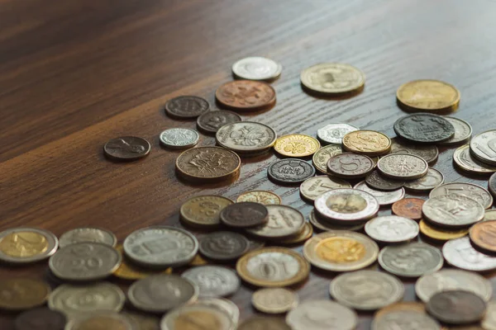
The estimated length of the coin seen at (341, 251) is 2.6 cm.
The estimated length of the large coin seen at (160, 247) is 2.7 cm.
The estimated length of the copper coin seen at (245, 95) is 2.6 cm.
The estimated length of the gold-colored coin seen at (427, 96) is 2.7 cm.
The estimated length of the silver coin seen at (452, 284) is 2.6 cm.
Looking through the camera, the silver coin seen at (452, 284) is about 44.0 cm away.
